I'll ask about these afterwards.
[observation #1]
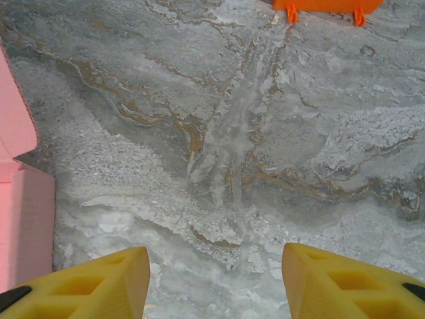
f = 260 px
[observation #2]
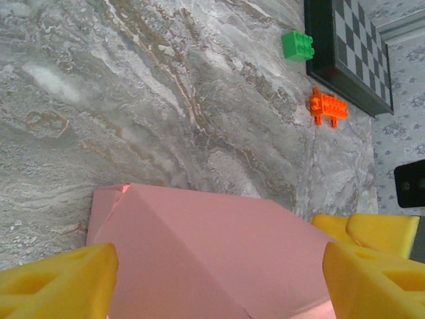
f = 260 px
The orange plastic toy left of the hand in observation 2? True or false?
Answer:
False
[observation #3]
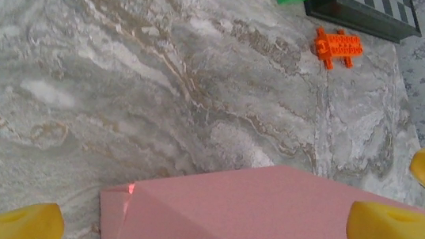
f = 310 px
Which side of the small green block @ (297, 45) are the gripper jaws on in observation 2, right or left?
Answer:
Left
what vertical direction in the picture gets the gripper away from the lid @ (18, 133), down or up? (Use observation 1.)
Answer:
Down
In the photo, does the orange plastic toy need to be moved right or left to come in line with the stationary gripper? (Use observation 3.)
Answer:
Left
